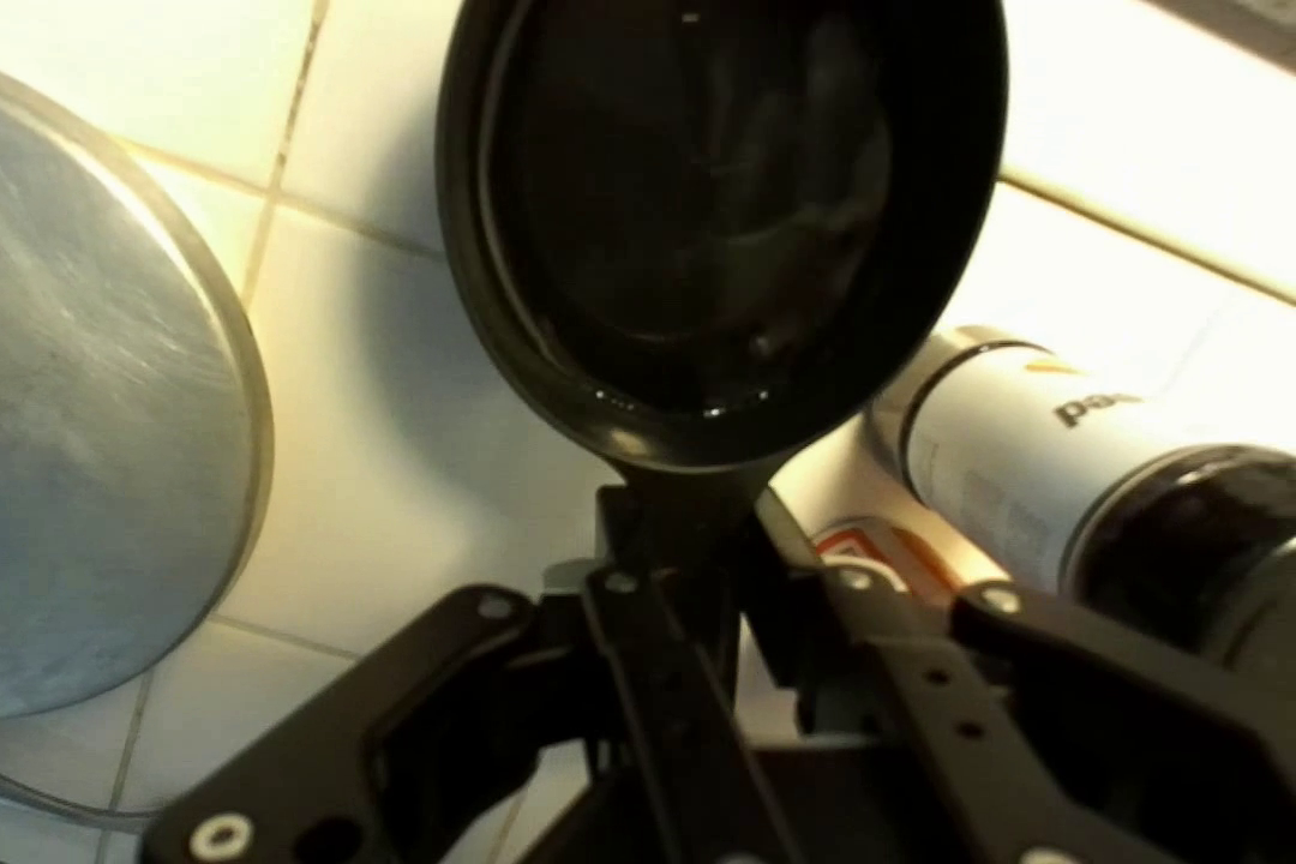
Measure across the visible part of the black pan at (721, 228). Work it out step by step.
Actual span ≈ 8.8 cm
Edges: (443, 237), (977, 237)
Apparent span = 977 - 443 = 534 px
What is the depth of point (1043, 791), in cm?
7.8
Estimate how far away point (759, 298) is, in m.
0.170
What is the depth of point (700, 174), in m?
0.164
